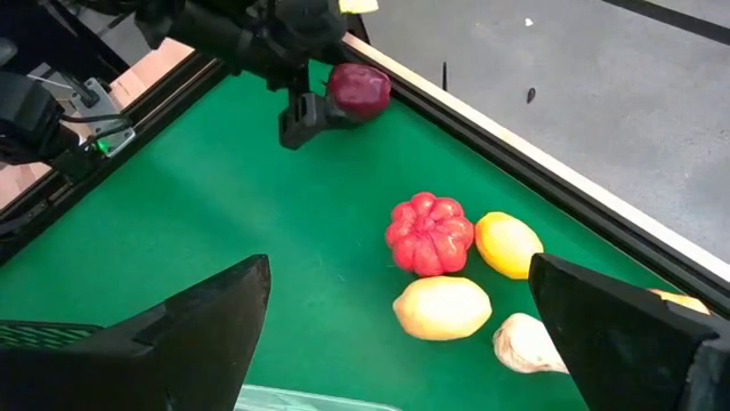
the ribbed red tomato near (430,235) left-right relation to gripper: Right.
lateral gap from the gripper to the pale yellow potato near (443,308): 49 mm right.
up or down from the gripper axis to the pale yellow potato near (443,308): Down.
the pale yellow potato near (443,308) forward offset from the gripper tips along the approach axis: 160 mm.
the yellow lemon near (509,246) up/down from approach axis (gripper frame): 88 mm down.
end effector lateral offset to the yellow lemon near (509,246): 109 mm right.
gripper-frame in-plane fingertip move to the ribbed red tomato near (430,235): 42 mm right / 83 mm down.
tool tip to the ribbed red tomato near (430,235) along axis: 203 mm.
